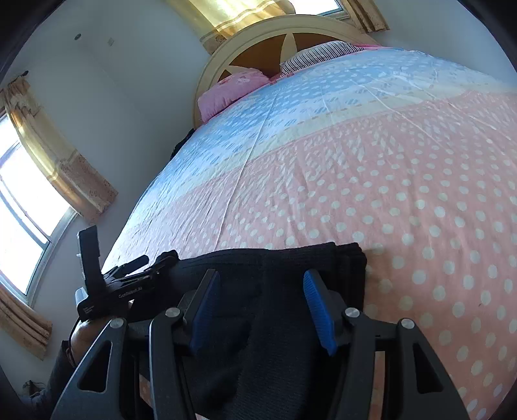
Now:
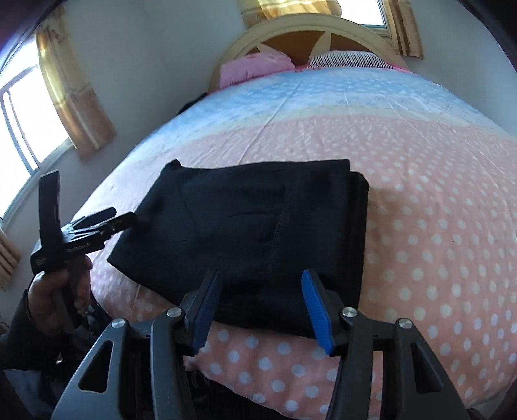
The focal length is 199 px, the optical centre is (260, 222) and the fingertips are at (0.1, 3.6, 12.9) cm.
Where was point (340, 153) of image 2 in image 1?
[328, 198]
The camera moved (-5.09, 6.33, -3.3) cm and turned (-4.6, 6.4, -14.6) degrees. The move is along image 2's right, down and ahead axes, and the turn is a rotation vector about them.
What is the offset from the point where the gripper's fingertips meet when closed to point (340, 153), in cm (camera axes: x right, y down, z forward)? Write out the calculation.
In image 1: (328, 198)
Lens distortion: too large to triangulate
Depth ≈ 23.5 cm
Right of the camera ≈ 10.4 cm
Down from the camera ≈ -9.0 cm
From the fingertips = (right, down, depth) − fingertips = (10.4, -9.0, 23.5) − (0.1, 3.6, 12.9) = (10.3, -12.6, 10.6) cm
Would the fingertips close on that exact spot? no
